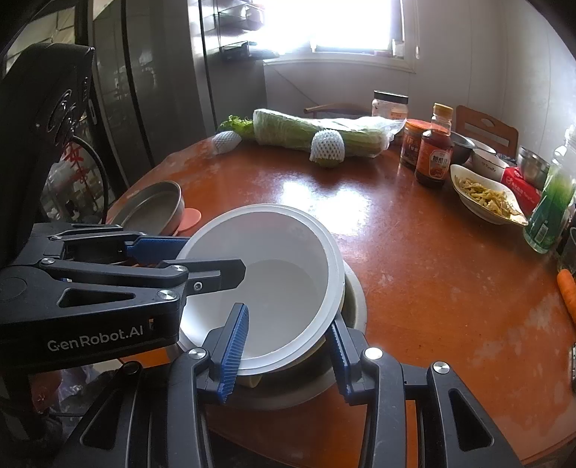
the white bowl at pixel [285, 263] depth value (mm): 163
camera range to pixel [105, 146] (mm): 1193
distance between the metal pan at pixel [154, 207] and the white bowl at pixel [285, 263] (mm): 227
distance camera to the metal pan at pixel [154, 207] (mm): 282
pixel [329, 321] camera depth (mm): 98
